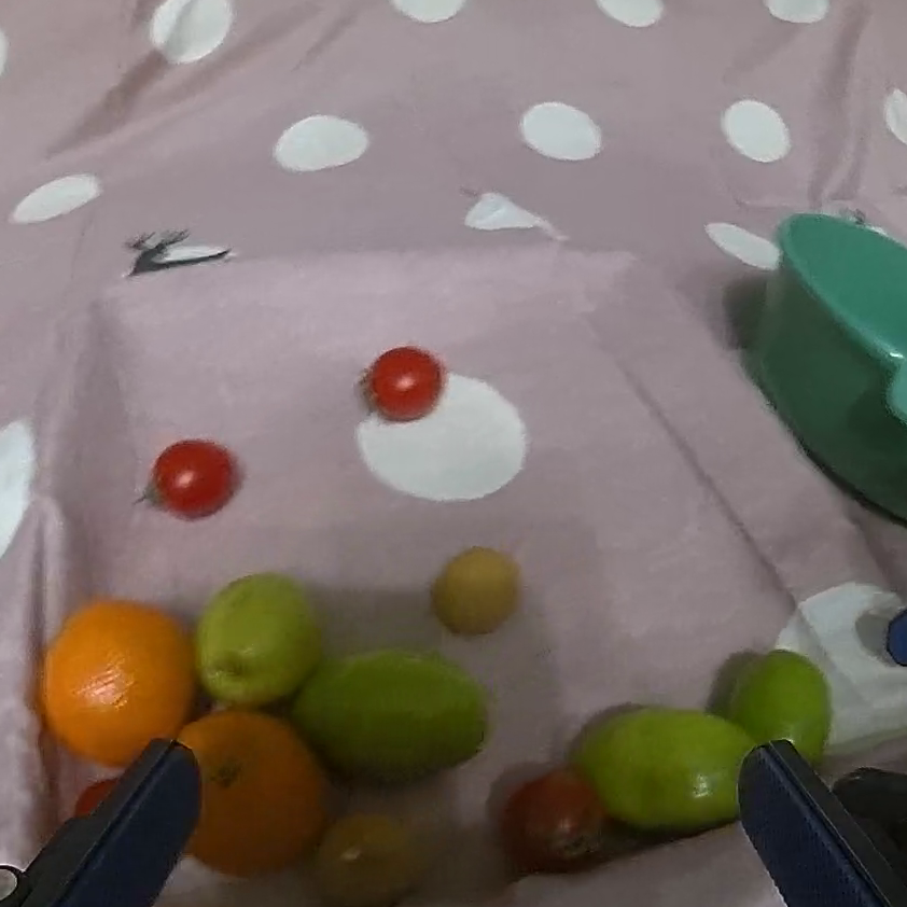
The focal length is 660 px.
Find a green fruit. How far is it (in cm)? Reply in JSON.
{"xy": [389, 714], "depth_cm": 16.3}
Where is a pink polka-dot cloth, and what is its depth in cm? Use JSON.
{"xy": [96, 209], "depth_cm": 35.3}
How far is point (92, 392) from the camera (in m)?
0.221
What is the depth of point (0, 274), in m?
0.298
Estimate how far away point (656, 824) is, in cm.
16.0
